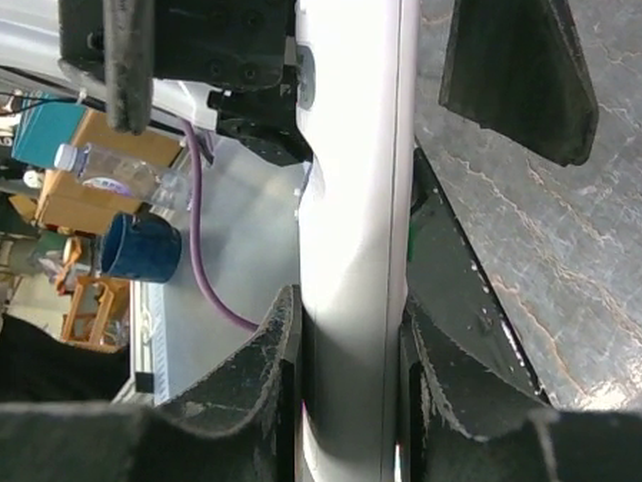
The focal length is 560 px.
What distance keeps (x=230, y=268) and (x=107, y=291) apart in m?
2.935

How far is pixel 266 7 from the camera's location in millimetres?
162

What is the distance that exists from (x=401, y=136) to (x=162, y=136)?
2.585 feet

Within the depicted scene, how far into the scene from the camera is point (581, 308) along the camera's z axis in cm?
30.4

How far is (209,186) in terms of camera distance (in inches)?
30.97

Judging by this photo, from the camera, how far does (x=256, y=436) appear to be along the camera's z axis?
0.065 meters

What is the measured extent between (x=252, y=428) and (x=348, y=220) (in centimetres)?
4.8

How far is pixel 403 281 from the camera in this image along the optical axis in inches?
4.26

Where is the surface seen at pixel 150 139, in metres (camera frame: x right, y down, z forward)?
(-0.246, -0.148, 0.827)

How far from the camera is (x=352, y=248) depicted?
0.341 feet

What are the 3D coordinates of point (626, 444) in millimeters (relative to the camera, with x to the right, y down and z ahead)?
(18, 12, 32)

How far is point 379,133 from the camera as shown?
9.6 cm

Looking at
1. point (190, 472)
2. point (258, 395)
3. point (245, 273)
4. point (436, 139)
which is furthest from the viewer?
point (245, 273)

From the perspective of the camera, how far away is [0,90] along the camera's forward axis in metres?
0.661

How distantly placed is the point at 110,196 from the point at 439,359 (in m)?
0.898

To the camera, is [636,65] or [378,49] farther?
[636,65]

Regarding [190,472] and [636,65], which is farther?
[636,65]

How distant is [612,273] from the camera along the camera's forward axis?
0.964ft

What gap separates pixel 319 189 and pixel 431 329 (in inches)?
1.37

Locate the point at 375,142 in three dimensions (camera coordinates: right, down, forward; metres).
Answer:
(0.010, -0.017, 0.096)

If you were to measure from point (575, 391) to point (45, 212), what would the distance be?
0.864 meters

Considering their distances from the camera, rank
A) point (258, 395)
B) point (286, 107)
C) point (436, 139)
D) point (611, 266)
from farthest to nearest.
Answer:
point (436, 139), point (286, 107), point (611, 266), point (258, 395)

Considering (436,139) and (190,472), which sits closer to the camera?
(190,472)
